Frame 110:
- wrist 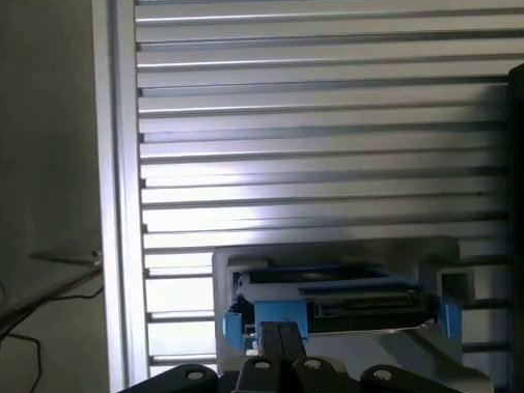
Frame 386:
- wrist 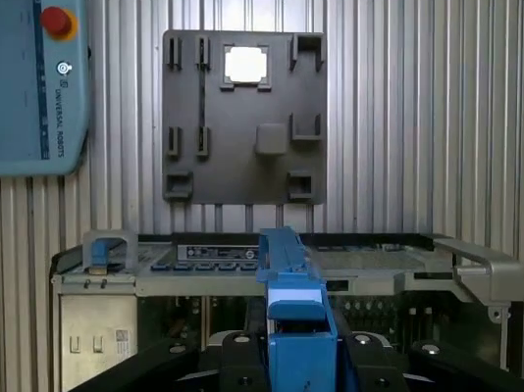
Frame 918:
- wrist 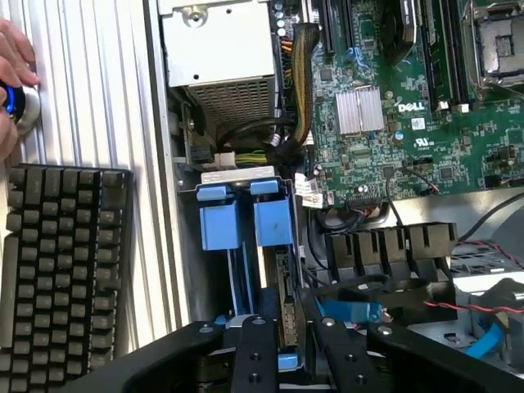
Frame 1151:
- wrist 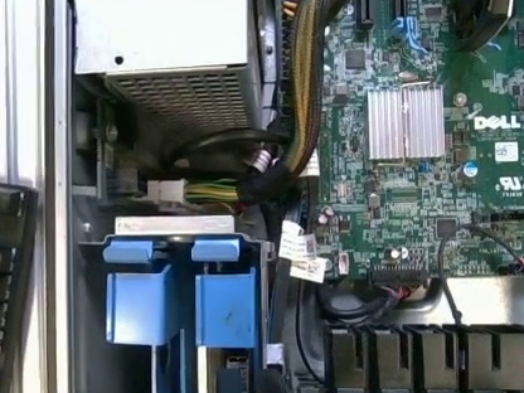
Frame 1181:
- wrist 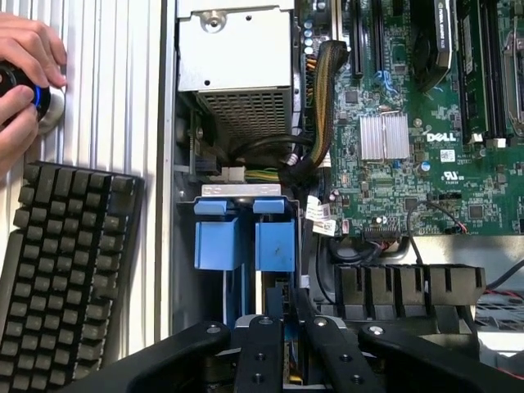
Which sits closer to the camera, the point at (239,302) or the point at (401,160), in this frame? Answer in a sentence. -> Between the point at (239,302) and the point at (401,160), the one closer to the camera is the point at (239,302).
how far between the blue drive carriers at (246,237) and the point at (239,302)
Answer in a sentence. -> The straight-line distance between the blue drive carriers at (246,237) and the point at (239,302) is 4.5 centimeters.
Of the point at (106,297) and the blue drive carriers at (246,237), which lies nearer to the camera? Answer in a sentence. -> Comparing the point at (106,297) and the blue drive carriers at (246,237), the smaller distance from the camera belongs to the blue drive carriers at (246,237).
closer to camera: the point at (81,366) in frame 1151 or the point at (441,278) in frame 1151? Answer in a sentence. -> From the camera's viewpoint, the closer of the point at (81,366) in frame 1151 and the point at (441,278) in frame 1151 is the point at (81,366) in frame 1151.
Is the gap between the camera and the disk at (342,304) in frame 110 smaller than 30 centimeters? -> Yes.
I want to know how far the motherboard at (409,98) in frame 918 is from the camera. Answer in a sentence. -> The camera is separated from the motherboard at (409,98) in frame 918 by 33.0 centimeters.
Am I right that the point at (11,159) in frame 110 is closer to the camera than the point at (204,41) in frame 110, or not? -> No.
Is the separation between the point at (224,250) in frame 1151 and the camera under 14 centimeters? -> No.
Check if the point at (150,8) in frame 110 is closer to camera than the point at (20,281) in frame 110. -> Yes.
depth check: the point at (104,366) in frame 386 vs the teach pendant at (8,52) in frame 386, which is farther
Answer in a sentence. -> Of the point at (104,366) in frame 386 and the teach pendant at (8,52) in frame 386, the more remote from the camera is the teach pendant at (8,52) in frame 386.
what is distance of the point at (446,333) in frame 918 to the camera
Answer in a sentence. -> The photo places the point at (446,333) in frame 918 at a depth of 24.7 centimeters.
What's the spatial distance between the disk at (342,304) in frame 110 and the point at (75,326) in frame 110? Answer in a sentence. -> The disk at (342,304) in frame 110 and the point at (75,326) in frame 110 sit about 116.0 centimeters from each other.
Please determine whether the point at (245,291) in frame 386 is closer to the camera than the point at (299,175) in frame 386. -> Yes.
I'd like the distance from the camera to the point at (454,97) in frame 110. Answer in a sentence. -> The range from the camera to the point at (454,97) in frame 110 is 36.4 centimeters.
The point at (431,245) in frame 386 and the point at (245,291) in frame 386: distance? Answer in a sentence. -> The distance from the point at (431,245) in frame 386 to the point at (245,291) in frame 386 is 24.5 centimeters.
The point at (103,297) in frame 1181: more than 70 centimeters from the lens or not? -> No.
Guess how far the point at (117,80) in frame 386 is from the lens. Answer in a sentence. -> Judging by eye, the point at (117,80) in frame 386 is 48.3 centimeters from the camera.
